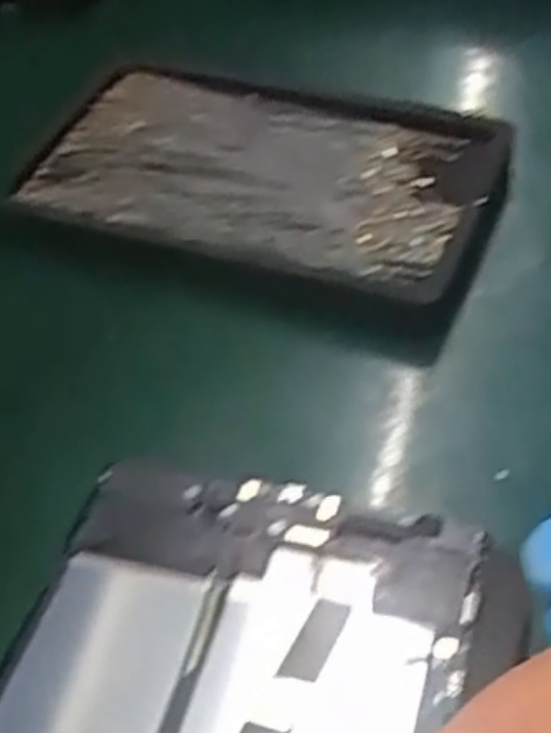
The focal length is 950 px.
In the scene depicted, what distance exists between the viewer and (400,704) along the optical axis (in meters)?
0.295

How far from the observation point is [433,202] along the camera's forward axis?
486 mm

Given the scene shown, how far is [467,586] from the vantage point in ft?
1.049

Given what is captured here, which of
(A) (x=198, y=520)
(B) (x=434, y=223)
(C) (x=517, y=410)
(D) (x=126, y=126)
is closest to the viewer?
(A) (x=198, y=520)

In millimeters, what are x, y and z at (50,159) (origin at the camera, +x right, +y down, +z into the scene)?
(-122, -112, 539)

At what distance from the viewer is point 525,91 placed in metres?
0.577

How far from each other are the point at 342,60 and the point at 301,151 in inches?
7.02

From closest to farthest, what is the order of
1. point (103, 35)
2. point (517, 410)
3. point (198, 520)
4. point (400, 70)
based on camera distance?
point (198, 520), point (517, 410), point (400, 70), point (103, 35)

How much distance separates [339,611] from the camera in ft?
1.048

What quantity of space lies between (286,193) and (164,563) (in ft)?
0.736

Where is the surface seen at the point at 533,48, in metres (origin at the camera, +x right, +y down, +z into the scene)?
(0.163, -0.198, 0.612)

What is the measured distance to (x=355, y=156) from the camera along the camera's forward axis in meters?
0.515

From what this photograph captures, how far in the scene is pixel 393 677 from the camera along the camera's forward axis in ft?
0.986

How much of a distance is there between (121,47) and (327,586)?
1.818 feet

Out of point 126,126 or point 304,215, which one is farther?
point 126,126

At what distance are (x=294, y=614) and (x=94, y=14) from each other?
54.6 cm

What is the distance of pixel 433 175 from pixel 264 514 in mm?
238

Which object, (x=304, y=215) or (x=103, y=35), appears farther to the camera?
(x=103, y=35)

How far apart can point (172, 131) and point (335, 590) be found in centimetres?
29.7

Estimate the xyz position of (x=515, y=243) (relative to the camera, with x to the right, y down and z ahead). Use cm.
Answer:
(11.8, -6.0, 47.2)

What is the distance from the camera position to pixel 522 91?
57.6 cm

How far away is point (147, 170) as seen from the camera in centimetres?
51.9

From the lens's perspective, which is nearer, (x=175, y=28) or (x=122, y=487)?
(x=122, y=487)
